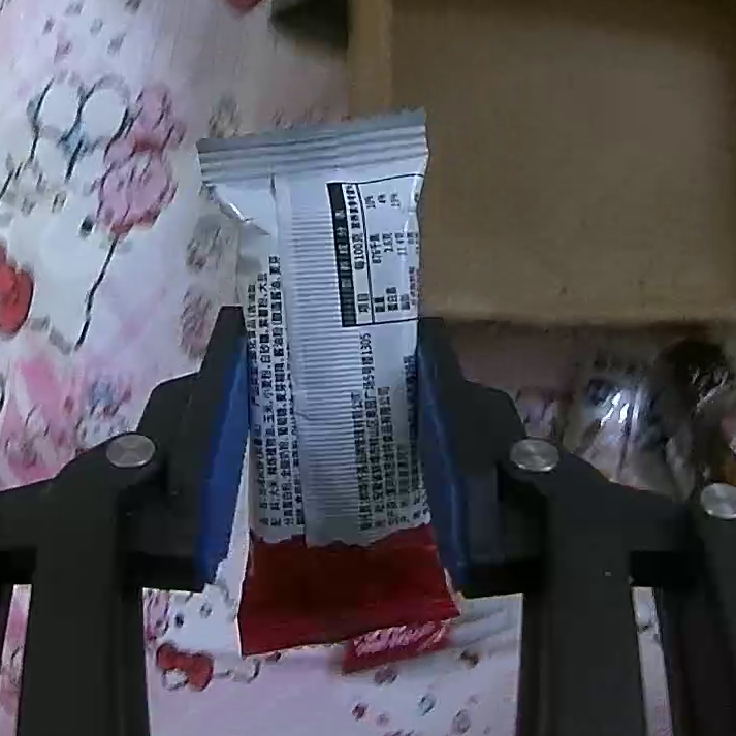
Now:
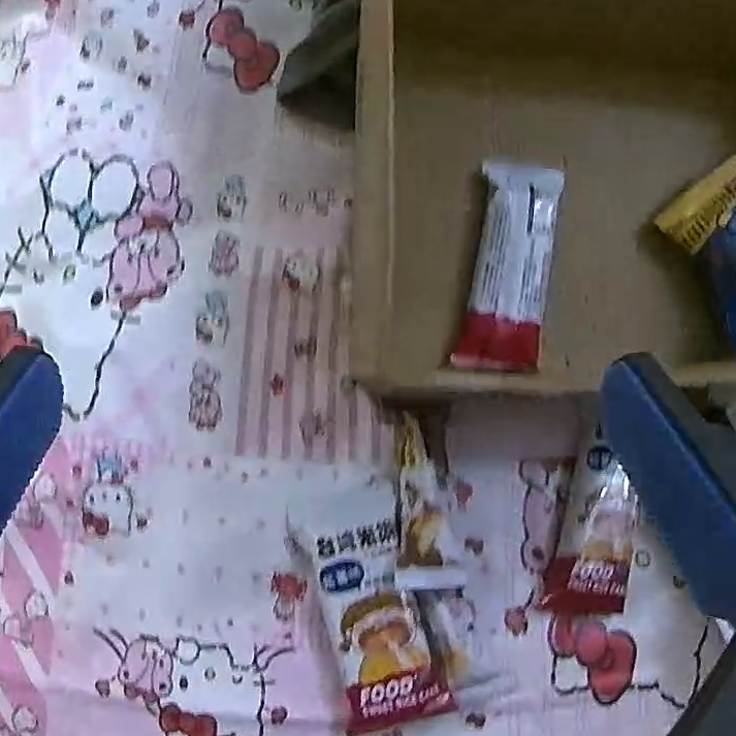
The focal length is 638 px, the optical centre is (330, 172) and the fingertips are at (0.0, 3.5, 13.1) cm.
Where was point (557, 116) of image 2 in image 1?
[559, 43]
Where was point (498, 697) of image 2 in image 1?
[492, 635]
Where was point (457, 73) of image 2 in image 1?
out of view
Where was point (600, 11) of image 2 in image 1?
out of view
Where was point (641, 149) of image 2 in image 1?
[644, 80]
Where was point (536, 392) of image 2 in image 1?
[532, 322]
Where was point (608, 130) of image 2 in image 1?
[610, 59]
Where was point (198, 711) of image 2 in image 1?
[195, 650]
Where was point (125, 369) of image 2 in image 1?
[116, 298]
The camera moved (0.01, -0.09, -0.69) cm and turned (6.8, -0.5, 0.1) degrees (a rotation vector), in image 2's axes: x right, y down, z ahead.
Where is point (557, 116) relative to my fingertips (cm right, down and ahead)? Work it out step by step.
Match in image 1: (559, 43)
Lens distortion: too large to triangulate
Depth by eye ~ 32.5 cm
Right of the camera ~ 12.2 cm
Down from the camera ~ -3.0 cm
From the fingertips = (right, down, depth) - fingertips = (12.2, -3.0, 32.5) - (0.0, 3.5, 13.1) = (12.2, -6.5, 19.4) cm
Is that point where the fingertips would close? no
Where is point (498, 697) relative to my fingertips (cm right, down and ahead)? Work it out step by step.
Match in image 1: (492, 635)
Lens distortion: too large to triangulate
Depth by eye ~ 19.0 cm
Right of the camera ~ 7.0 cm
Down from the camera ~ 21.8 cm
From the fingertips = (right, down, depth) - fingertips = (7.0, 21.8, 19.0) - (0.0, 3.5, 13.1) = (7.0, 18.3, 5.9) cm
Is that point where the fingertips would close? no
